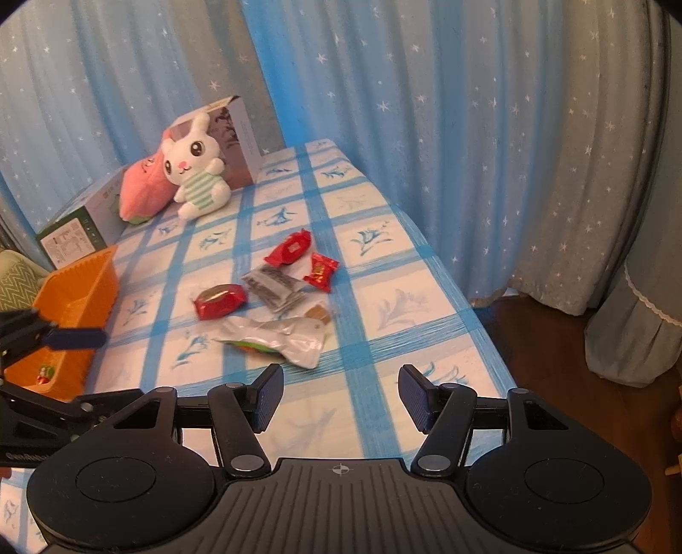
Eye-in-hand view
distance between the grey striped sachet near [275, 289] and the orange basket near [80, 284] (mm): 415
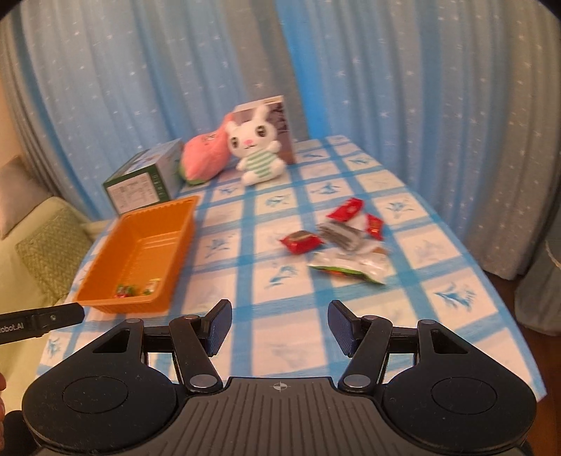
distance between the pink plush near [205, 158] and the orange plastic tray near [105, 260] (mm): 383
